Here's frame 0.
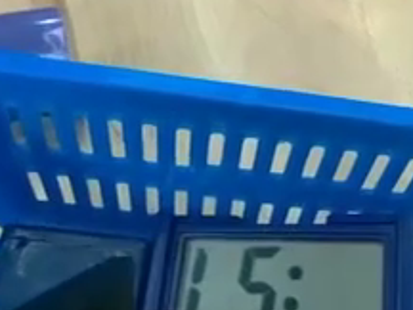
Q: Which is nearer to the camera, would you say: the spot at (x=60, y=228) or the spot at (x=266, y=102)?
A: The spot at (x=266, y=102).
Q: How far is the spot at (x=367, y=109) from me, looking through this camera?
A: About 11.9 cm.
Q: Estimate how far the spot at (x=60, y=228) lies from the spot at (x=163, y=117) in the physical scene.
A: About 4.8 cm.
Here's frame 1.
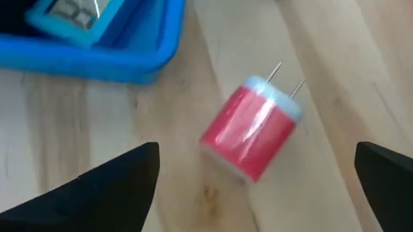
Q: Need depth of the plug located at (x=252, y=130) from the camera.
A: About 11.0 cm.
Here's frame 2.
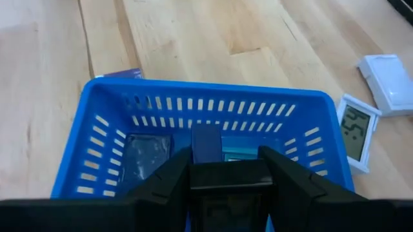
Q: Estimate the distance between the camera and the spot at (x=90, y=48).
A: About 20.3 cm.
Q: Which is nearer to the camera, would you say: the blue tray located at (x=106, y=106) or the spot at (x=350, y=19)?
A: The blue tray located at (x=106, y=106).
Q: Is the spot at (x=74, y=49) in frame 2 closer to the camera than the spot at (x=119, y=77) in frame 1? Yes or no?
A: No.
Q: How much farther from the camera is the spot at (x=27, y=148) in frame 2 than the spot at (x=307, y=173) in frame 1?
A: 2.4 cm.
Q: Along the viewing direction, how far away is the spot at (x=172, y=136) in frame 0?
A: About 12.8 cm.
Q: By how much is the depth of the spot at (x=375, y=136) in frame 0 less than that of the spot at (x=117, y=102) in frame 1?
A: 2.0 cm.
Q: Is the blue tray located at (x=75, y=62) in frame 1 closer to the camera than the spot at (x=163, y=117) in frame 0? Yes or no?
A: Yes.
